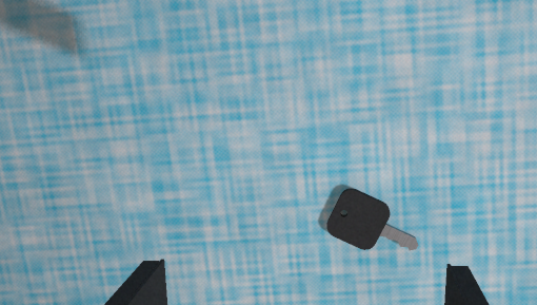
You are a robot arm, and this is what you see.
Estimate how far from the lens the spot at pixel (361, 90) is. Answer in cm.
21.5
From where the camera stands, is the spot at pixel (266, 300) or the spot at pixel (370, 37) closer?
spot at pixel (370, 37)
Estimate the camera's range to the spot at pixel (254, 164). Answer in cm.
23.4
Quick one: depth of the key @ (365, 221) (cm)?
22.8
what depth is the spot at pixel (500, 15) at
Answer in cm.
19.3
what is distance of the spot at pixel (199, 139) to the camera
Answer in cm.
23.7
Looking at this photo, what's the depth of the spot at pixel (191, 110) (cm)?
23.3
